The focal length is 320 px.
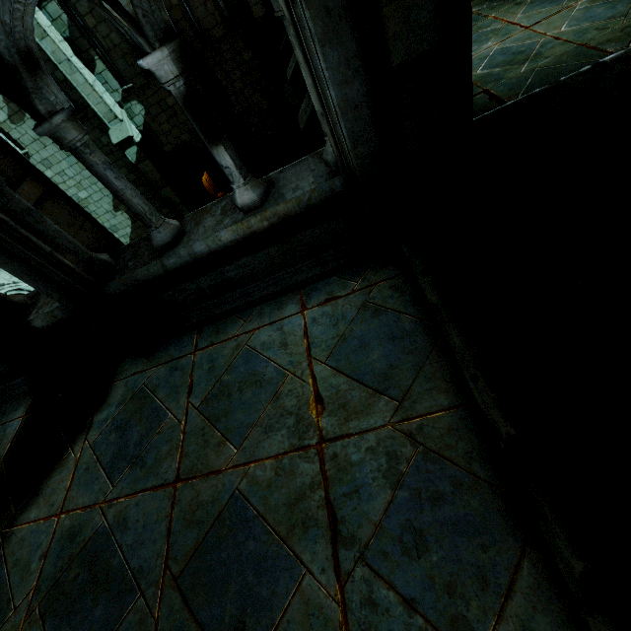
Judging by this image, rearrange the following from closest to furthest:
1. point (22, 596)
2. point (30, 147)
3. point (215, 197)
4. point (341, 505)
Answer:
point (341, 505), point (22, 596), point (30, 147), point (215, 197)

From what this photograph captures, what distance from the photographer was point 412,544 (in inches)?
74.1

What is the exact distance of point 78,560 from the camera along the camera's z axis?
268 centimetres

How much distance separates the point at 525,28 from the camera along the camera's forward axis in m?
3.73

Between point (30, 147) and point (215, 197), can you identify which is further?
point (215, 197)

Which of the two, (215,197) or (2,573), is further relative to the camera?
(215,197)

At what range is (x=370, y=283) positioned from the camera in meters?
3.18

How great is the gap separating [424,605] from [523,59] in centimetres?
489

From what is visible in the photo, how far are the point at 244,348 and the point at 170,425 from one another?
3.39 ft

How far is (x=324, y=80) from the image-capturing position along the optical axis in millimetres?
2102

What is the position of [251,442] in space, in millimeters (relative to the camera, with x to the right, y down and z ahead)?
(-541, 1077, 2682)

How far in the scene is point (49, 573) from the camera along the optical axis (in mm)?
2719

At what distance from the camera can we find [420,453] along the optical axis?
2.14 meters

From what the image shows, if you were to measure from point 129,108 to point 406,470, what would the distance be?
14.9m

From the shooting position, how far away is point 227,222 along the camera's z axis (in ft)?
9.91

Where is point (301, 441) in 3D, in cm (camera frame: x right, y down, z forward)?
(-11, 100, 252)

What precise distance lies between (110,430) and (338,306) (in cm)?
280

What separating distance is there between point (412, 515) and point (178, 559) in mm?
1775

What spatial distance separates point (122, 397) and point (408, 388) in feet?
10.5

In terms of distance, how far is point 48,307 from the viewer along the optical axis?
3.51 meters

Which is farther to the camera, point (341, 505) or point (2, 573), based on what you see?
point (2, 573)

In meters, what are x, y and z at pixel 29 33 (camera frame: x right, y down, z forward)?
(-1.80, -1.78, 1.99)

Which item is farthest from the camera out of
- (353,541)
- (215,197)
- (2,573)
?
(215,197)
